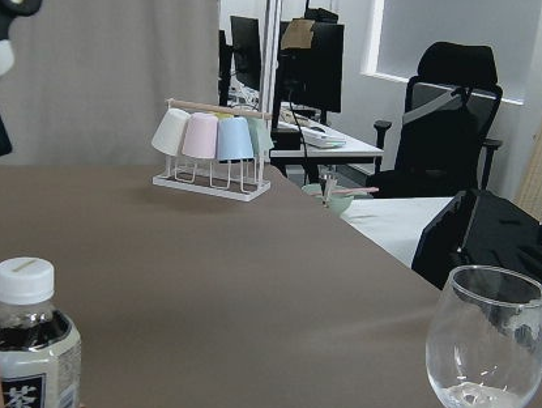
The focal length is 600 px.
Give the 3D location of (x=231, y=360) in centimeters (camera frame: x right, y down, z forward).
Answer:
(-4.3, 17.1, 66.3)

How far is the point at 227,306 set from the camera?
30.90 inches

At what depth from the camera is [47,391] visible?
1.079ft

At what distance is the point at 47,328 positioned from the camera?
33.4 cm

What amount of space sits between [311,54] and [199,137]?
1.221 meters

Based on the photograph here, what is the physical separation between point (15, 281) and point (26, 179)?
102.2 centimetres

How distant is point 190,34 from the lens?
2.008 meters

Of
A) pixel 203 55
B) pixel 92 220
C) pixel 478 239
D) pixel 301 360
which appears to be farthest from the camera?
pixel 203 55

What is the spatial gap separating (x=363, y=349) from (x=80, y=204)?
2.165 feet

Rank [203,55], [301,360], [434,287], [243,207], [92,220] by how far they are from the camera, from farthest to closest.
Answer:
[203,55] > [243,207] > [92,220] > [434,287] > [301,360]

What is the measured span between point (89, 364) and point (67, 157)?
1452mm

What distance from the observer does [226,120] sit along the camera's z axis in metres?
1.215

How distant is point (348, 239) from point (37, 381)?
78.0 centimetres

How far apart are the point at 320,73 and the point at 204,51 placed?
1.593 feet

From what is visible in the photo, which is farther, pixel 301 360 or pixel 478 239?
pixel 478 239

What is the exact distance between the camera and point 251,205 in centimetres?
121.2

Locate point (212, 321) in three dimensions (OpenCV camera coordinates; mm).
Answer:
(-72, 144, 744)

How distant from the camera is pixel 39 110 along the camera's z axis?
6.266 ft

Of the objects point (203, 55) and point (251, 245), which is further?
point (203, 55)

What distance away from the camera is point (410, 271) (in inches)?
37.05

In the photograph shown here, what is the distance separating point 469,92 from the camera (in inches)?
130.80

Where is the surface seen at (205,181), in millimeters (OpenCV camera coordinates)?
(-145, -51, 1343)

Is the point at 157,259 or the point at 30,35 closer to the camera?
the point at 157,259
